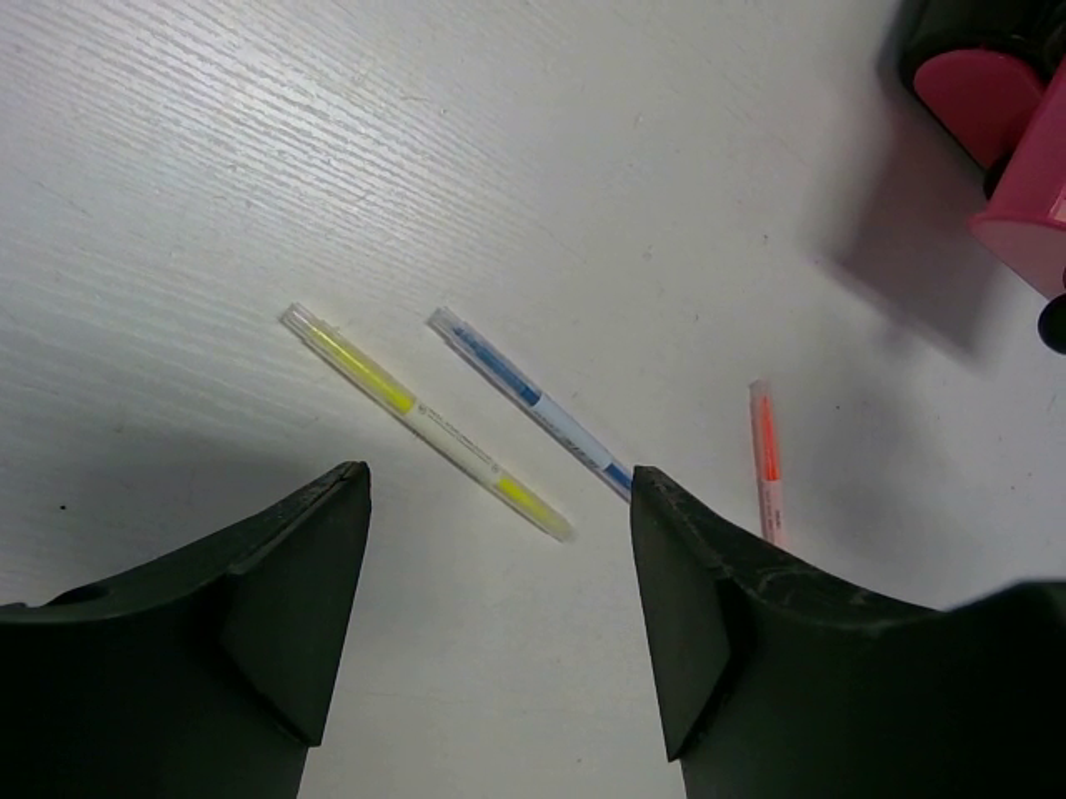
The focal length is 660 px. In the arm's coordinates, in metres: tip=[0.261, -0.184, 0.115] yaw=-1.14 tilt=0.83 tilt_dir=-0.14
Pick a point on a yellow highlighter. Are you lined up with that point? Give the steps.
Yellow highlighter: at (317, 333)
Where the gripper would land if lowered straight down: (363, 399)
Gap right in the image ≈ -0.015 m
Gap up in the image ≈ 0.025 m
Image right, in the arm's axes = (cos(yaw), sin(yaw)) = (cos(-1.14), sin(-1.14)) = (0.418, -0.909)
Image up, in the arm's axes = (-sin(yaw), cos(yaw)) = (0.909, 0.418)
Move = gap right * image right + gap up * image up = -0.015 * (0.418, -0.909) + 0.025 * (0.909, 0.418) = (0.016, 0.024) m
New position = tip + move = (0.261, -0.184) + (0.016, 0.024) = (0.277, -0.160) m
Distance to move = sqrt(0.016^2 + 0.024^2) = 0.029 m
Lined up (within 0.02 m)? 0.029 >= 0.02, so no
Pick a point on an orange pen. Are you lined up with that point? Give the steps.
Orange pen: at (763, 436)
Where the gripper would land if lowered straight down: (363, 399)
Gap right in the image ≈ 0.203 m
Gap up in the image ≈ -0.038 m
Image right, in the arm's axes = (cos(yaw), sin(yaw)) = (cos(-1.14), sin(-1.14)) = (0.418, -0.909)
Image up, in the arm's axes = (-sin(yaw), cos(yaw)) = (0.909, 0.418)
Move = gap right * image right + gap up * image up = 0.203 * (0.418, -0.909) + (-0.038) * (0.909, 0.418) = (0.050, -0.200) m
New position = tip + move = (0.261, -0.184) + (0.050, -0.200) = (0.311, -0.384) m
Distance to move = sqrt(0.050^2 + (-0.200)^2) = 0.206 m
Lined up (within 0.02 m)? 0.206 >= 0.02, so no
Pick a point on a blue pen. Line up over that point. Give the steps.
Blue pen: at (463, 340)
Where the gripper would land if lowered straight down: (363, 399)
Gap right in the image ≈ 0.039 m
Gap up in the image ≈ 0.020 m
Image right, in the arm's axes = (cos(yaw), sin(yaw)) = (cos(-1.14), sin(-1.14)) = (0.418, -0.909)
Image up, in the arm's axes = (-sin(yaw), cos(yaw)) = (0.909, 0.418)
Move = gap right * image right + gap up * image up = 0.039 * (0.418, -0.909) + 0.020 * (0.909, 0.418) = (0.034, -0.027) m
New position = tip + move = (0.261, -0.184) + (0.034, -0.027) = (0.295, -0.211) m
Distance to move = sqrt(0.034^2 + (-0.027)^2) = 0.043 m
Lined up to begin with (within 0.02 m)? 0.043 >= 0.02, so no
